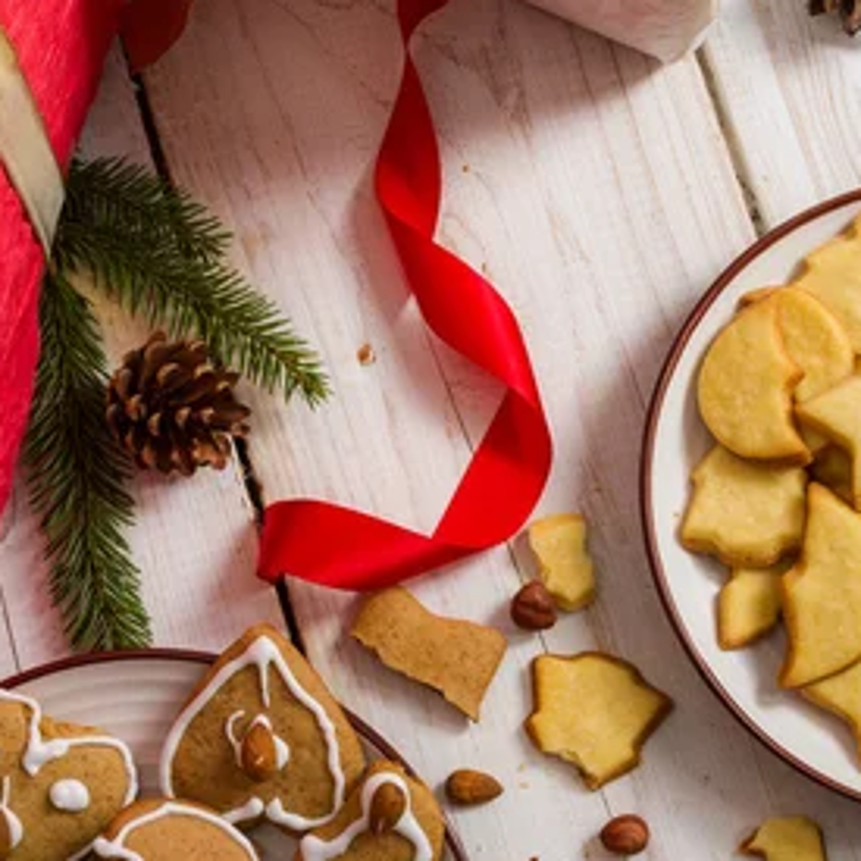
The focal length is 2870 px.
To grasp the green fir branch seen at <70, 386>, the gripper must open about 9 centimeters.
The distance from the camera to the pine branch seen at <82, 480> is 93 centimeters.
